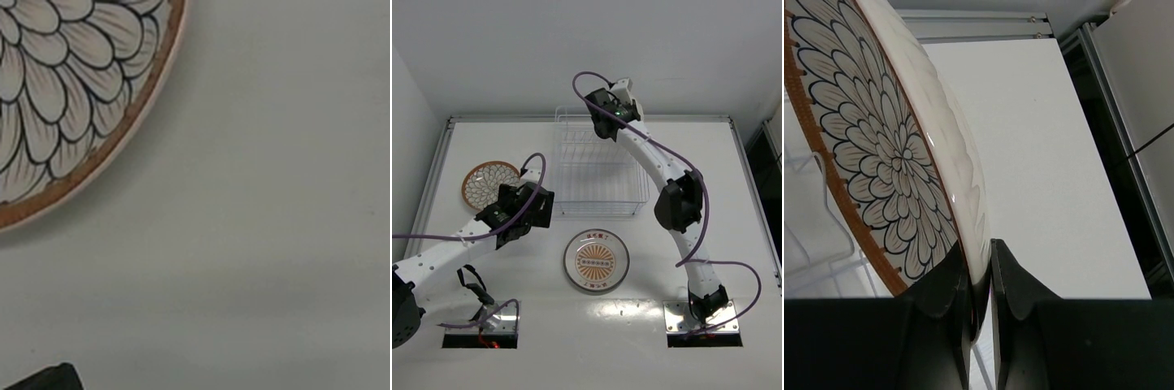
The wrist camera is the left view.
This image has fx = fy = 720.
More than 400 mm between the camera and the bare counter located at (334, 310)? no
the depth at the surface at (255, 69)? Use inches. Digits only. 11.2
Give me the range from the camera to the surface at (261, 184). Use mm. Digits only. 280
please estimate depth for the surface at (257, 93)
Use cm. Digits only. 28.3
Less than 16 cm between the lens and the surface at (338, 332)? no
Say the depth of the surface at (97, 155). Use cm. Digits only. 27.1
